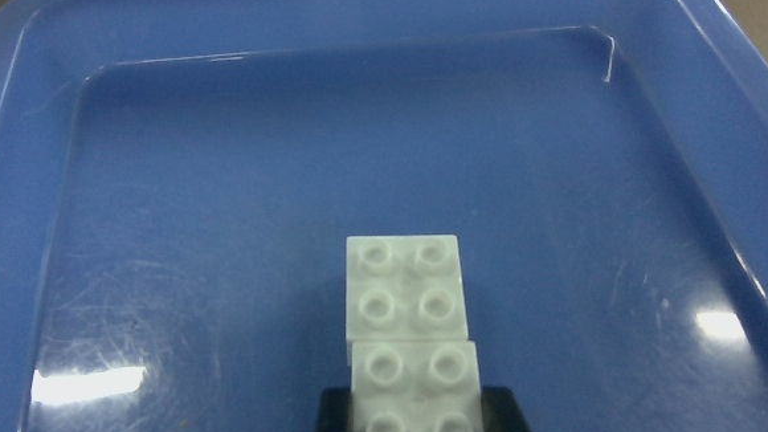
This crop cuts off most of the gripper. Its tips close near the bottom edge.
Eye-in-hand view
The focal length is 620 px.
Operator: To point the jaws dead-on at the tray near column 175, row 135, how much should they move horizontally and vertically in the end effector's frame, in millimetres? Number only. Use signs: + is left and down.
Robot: [83, -75]
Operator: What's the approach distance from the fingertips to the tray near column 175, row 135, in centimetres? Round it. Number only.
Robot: 7
